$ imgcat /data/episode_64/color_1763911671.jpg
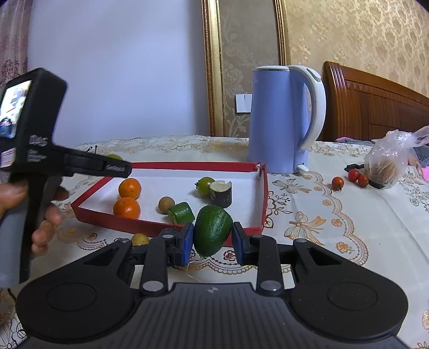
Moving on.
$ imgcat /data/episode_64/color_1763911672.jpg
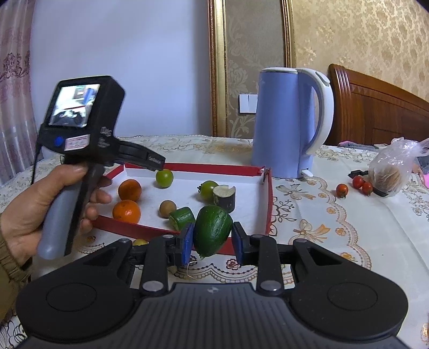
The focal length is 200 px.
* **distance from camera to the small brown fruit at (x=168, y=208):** 29 centimeters.
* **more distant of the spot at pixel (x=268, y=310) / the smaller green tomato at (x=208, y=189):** The smaller green tomato at (x=208, y=189).
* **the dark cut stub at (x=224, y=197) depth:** 29 centimeters.
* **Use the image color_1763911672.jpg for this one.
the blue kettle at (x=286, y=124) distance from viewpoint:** 37 centimeters.
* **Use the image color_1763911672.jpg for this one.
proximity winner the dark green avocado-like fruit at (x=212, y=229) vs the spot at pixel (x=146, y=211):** The dark green avocado-like fruit at (x=212, y=229).
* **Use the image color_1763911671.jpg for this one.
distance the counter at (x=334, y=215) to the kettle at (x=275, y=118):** 22 centimeters.
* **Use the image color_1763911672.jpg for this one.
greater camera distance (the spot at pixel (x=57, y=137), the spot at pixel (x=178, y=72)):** The spot at pixel (x=178, y=72).
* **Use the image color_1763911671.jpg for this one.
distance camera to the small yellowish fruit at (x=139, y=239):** 22 centimeters.
